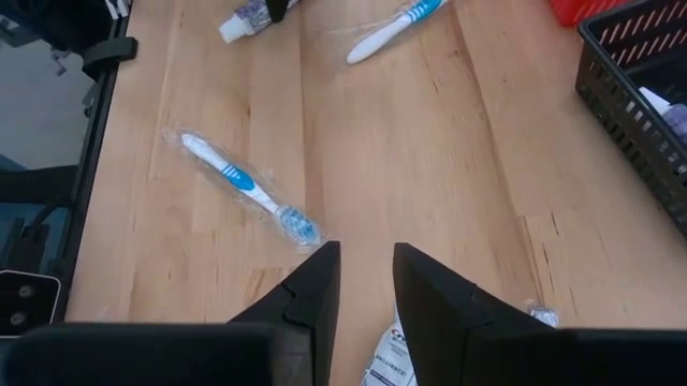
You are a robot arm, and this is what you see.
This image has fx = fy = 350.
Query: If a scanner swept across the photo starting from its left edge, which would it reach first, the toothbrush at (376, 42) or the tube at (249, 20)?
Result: The tube.
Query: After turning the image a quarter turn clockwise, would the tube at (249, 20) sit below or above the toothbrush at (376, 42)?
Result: Above.
